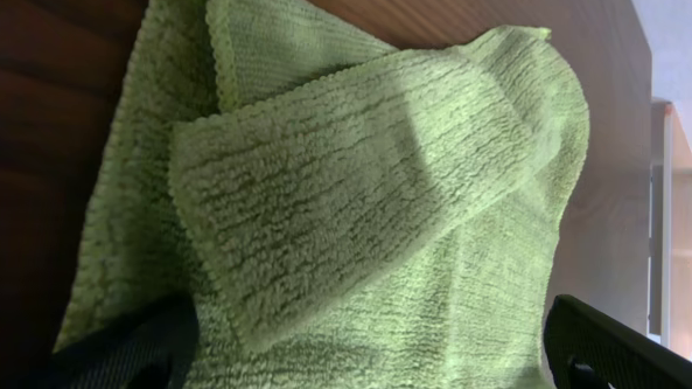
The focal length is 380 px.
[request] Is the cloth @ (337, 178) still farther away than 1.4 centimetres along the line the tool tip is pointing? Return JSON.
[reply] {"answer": true}
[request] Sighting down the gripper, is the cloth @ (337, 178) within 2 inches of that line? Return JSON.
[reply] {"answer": true}
